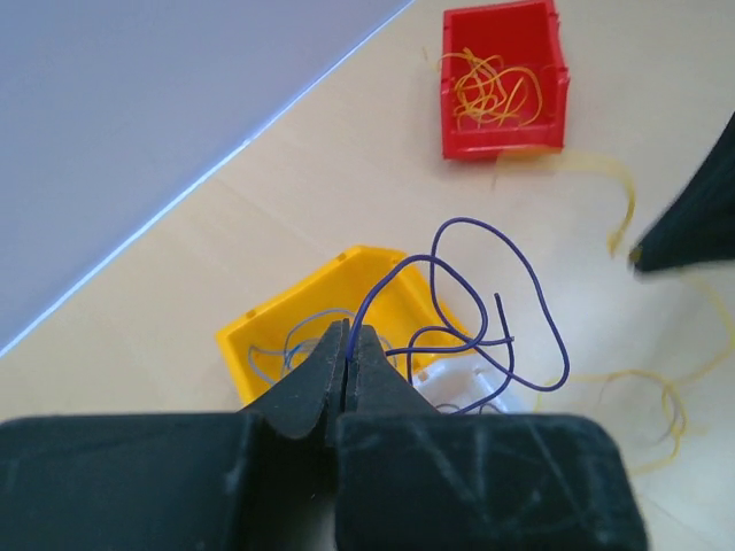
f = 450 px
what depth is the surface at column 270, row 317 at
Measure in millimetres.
373 mm
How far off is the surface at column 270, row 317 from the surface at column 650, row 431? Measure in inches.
12.2 in
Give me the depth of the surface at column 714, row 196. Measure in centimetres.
19.9 cm
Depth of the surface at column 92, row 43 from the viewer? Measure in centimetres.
41.4 cm
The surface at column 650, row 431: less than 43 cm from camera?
Yes
